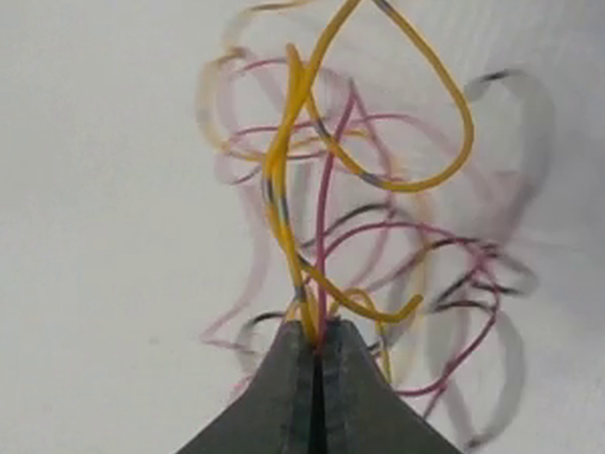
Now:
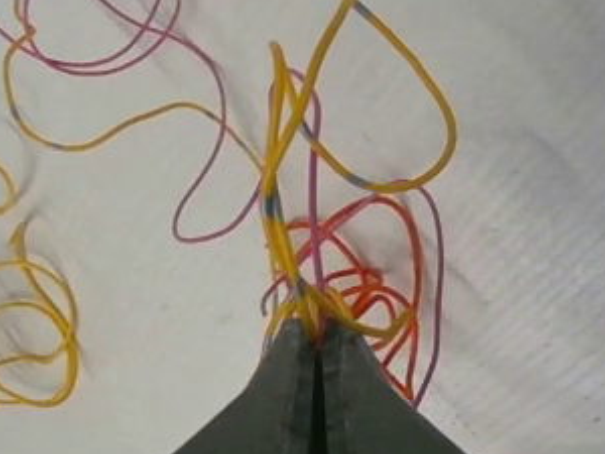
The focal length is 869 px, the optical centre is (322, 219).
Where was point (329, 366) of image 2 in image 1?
on the gripper
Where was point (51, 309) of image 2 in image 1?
out of view
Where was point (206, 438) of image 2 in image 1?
on the gripper
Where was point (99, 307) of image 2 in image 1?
out of view
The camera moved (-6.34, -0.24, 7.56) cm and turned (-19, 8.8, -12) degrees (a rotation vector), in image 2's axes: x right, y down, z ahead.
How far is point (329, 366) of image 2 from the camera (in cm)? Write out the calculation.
Match in image 1: it moves with the camera, so can't triangulate
Estimated depth ≈ 11.7 cm
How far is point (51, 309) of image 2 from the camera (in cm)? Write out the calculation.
Match in image 1: out of view, so can't triangulate
Estimated depth ≈ 32.0 cm
